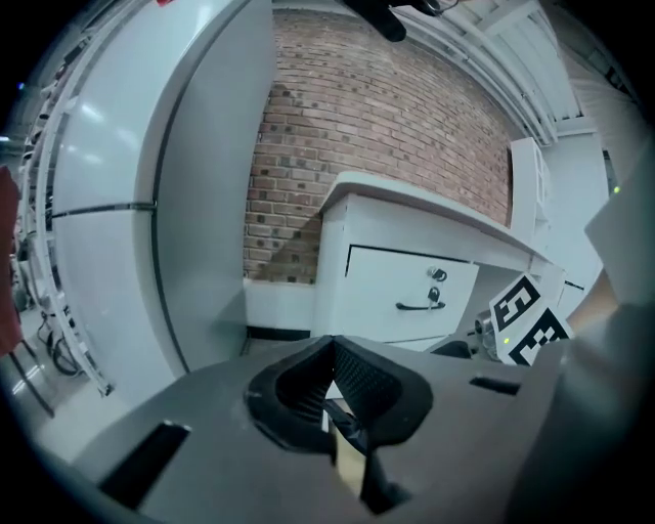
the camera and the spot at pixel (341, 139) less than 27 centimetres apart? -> No.
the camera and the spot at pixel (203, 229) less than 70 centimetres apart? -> Yes.
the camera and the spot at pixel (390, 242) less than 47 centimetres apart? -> Yes.
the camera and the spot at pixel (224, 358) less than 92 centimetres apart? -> Yes.
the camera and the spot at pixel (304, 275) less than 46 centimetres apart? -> No.
